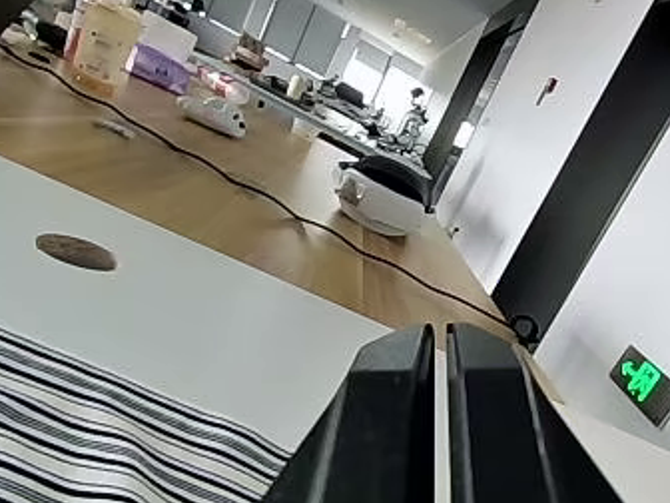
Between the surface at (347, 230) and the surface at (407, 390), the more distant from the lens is the surface at (347, 230).
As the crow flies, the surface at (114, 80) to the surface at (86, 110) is 196 mm.
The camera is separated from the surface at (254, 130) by 1277 mm.
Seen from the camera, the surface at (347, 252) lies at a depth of 775 mm.
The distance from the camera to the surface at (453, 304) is 767 mm.
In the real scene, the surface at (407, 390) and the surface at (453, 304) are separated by 709 mm, point to point.
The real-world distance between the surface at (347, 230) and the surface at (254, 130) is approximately 473 mm.
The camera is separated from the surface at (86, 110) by 836 mm.
